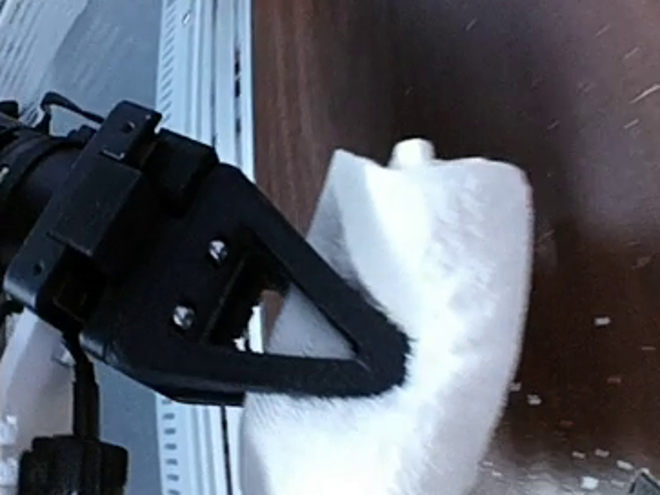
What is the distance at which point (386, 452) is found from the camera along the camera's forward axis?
5.88 inches

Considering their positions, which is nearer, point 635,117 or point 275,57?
point 635,117

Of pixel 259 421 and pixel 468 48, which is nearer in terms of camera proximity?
pixel 259 421

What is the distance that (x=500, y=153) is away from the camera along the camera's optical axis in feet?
0.845

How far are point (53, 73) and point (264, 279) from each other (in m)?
0.726

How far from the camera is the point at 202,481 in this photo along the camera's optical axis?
38.1 centimetres

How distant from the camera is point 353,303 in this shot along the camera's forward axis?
0.530 feet

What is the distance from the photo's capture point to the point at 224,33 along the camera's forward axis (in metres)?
0.441

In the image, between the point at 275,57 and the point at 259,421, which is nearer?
the point at 259,421

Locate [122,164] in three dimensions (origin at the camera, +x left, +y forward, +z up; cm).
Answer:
(5.5, 15.7, 2.1)

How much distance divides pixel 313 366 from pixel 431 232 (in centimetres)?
4.6

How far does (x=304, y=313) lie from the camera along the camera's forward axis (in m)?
0.168

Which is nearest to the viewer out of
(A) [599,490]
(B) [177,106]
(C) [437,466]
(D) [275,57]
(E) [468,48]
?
(C) [437,466]

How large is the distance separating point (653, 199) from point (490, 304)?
3.97 inches

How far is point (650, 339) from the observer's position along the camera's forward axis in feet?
0.657

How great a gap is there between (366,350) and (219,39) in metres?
0.354

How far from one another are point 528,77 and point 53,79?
707 mm

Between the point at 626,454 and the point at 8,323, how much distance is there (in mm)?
211

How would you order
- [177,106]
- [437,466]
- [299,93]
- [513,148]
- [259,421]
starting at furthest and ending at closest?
[177,106], [299,93], [513,148], [259,421], [437,466]

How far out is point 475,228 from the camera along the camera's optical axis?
0.156 m

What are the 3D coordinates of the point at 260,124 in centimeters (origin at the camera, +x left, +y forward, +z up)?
(4.5, 39.1, 7.9)

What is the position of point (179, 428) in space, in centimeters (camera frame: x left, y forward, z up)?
(10.4, 40.7, -12.5)

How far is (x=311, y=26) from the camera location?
1.206ft
